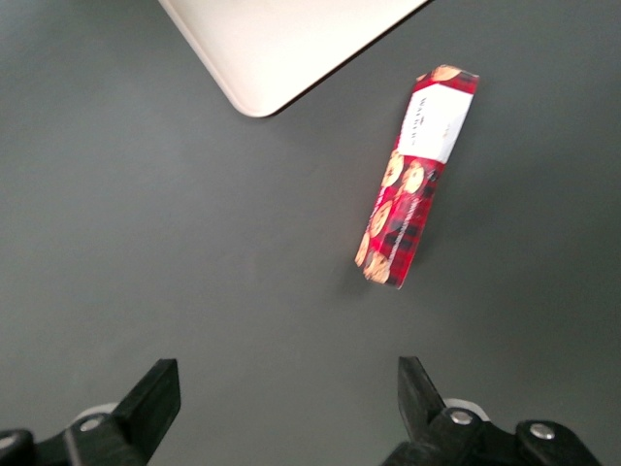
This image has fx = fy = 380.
**What's the depth to point (146, 333)? Report lengths in cm. Format: JSON**
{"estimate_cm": 51.6}

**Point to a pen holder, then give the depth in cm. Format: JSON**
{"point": null, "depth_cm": null}

**Which lies at a shorter distance from the camera: the box @ (417, 175) or point (590, 84)? Format: JSON**
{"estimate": "box @ (417, 175)"}

